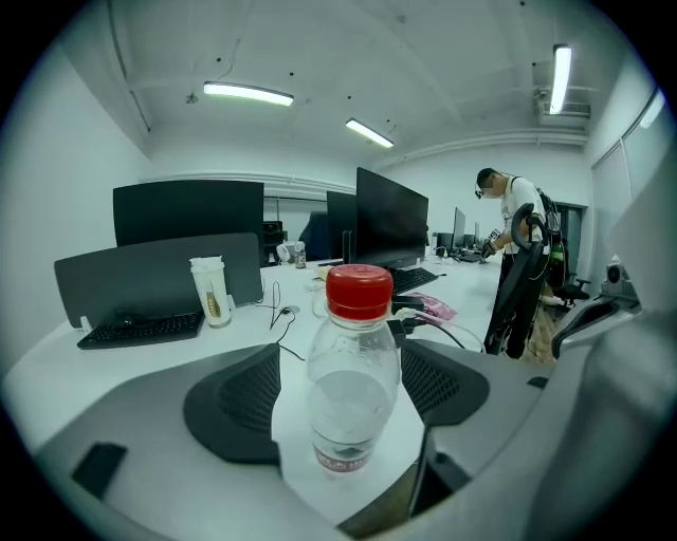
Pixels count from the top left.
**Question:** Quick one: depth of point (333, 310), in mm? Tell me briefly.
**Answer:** Looking through the camera, point (333, 310) is about 73 millimetres away.

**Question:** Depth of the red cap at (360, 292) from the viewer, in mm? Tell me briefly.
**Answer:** The depth of the red cap at (360, 292) is 66 millimetres.

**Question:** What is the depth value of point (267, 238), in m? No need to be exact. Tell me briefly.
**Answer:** Seen from the camera, point (267, 238) lies at a depth of 2.45 metres.

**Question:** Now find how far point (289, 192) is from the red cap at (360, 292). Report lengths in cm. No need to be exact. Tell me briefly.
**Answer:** The straight-line distance between the red cap at (360, 292) and point (289, 192) is 375 centimetres.

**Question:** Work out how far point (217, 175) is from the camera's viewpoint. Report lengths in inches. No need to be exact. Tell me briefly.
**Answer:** Along the camera's viewing axis, point (217, 175) is 81 inches out.

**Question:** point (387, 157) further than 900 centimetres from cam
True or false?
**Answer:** false

